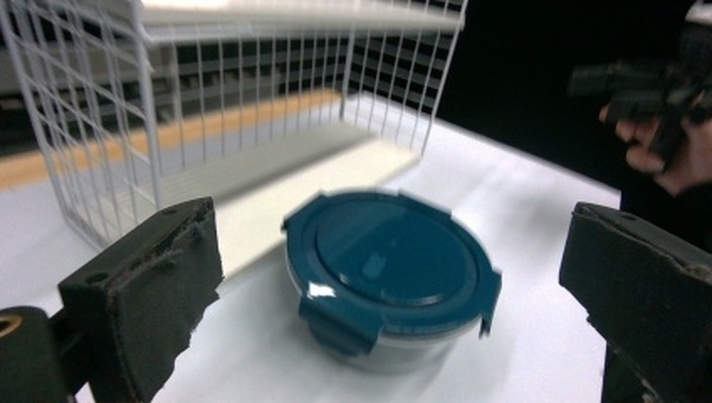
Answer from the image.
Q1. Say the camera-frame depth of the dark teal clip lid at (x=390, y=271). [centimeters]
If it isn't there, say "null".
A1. 23.6 centimetres

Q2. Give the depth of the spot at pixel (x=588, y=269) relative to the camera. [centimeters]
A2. 8.3 centimetres

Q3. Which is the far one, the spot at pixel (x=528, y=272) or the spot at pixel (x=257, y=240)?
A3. the spot at pixel (x=528, y=272)

